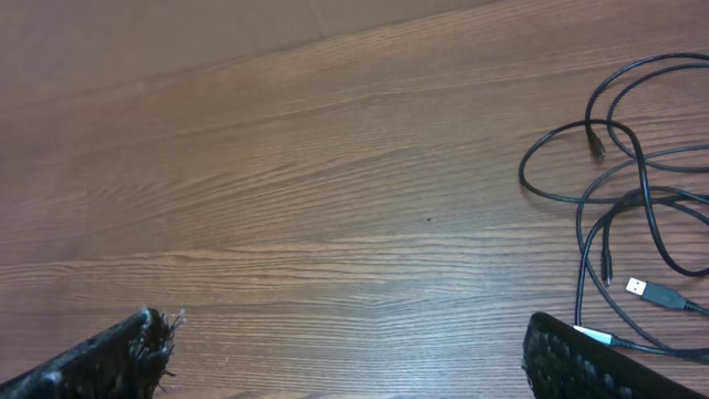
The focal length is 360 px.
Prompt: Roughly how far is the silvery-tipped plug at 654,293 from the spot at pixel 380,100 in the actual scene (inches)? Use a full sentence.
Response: Measured in 3D, the distance from the silvery-tipped plug at 654,293 to the spot at pixel 380,100 is 14.8 inches.

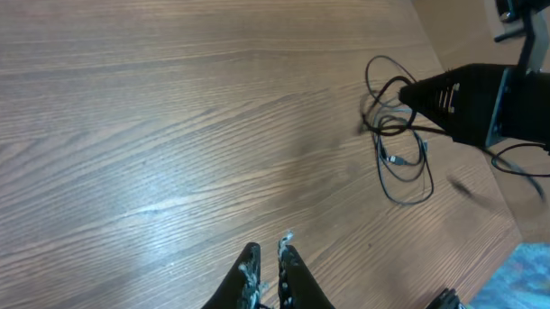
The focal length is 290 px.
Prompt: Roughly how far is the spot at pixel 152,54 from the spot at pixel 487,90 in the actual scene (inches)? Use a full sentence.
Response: Measured in 3D, the distance from the spot at pixel 152,54 to the spot at pixel 487,90 is 17.3 inches.

